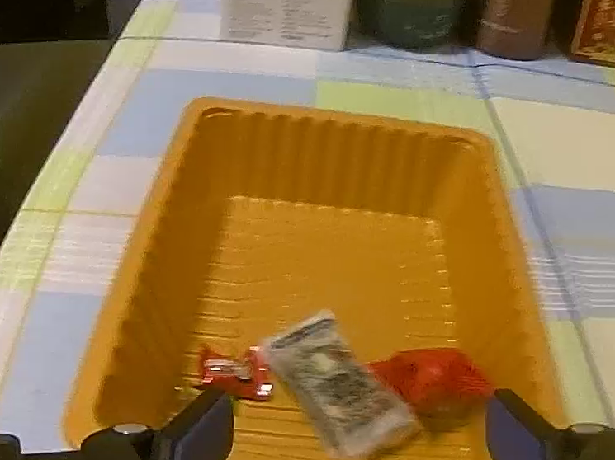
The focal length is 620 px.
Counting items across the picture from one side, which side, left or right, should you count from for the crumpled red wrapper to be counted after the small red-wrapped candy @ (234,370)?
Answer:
left
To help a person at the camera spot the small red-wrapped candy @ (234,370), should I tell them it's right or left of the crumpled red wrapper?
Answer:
left
